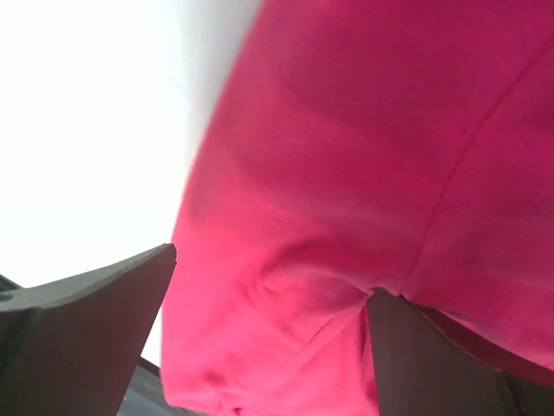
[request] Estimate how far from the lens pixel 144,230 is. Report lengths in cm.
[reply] 19.7 centimetres
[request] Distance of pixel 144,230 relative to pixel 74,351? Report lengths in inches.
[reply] 4.8 inches
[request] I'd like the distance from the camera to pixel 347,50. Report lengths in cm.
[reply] 9.7 centimetres
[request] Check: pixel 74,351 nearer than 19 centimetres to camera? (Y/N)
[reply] Y
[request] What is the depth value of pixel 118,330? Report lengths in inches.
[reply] 4.0 inches
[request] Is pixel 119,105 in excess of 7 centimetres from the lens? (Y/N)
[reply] Y
